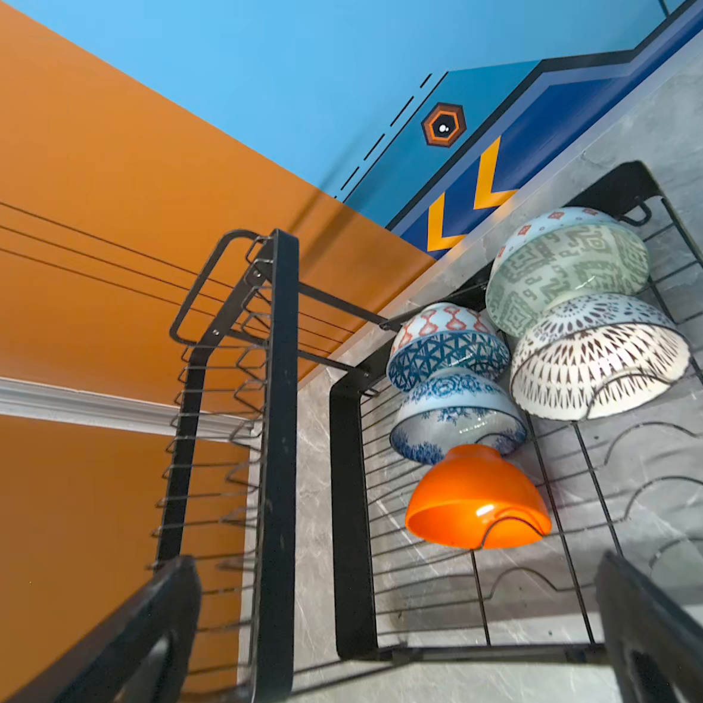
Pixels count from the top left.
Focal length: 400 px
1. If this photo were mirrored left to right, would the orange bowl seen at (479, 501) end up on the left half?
yes
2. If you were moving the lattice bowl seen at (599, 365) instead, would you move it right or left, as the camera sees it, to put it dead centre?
left
